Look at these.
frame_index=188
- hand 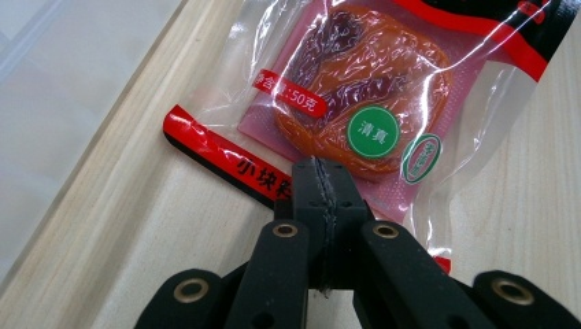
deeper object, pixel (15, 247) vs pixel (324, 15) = pixel (324, 15)
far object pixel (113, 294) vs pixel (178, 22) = pixel (178, 22)
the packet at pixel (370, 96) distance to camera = 11.3 cm
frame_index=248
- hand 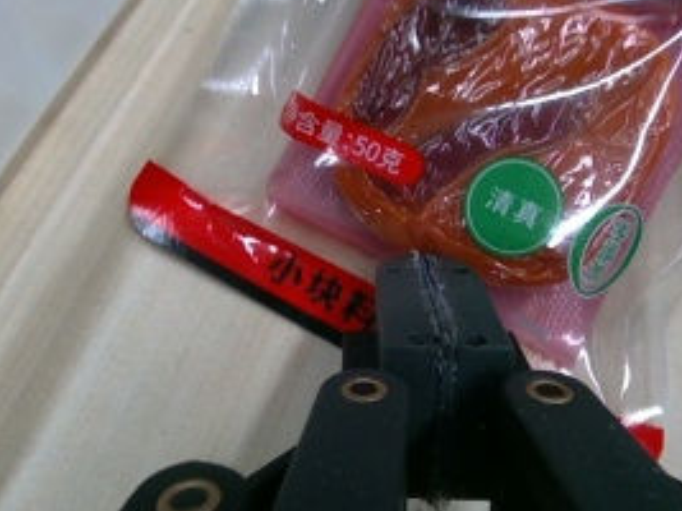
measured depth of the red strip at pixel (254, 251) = 11.5 cm
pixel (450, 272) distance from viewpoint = 9.1 cm
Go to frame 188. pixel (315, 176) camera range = 8.8 cm
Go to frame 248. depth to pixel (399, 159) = 11.0 cm
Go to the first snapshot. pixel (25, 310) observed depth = 9.2 cm
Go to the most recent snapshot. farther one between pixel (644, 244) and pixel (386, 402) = pixel (644, 244)
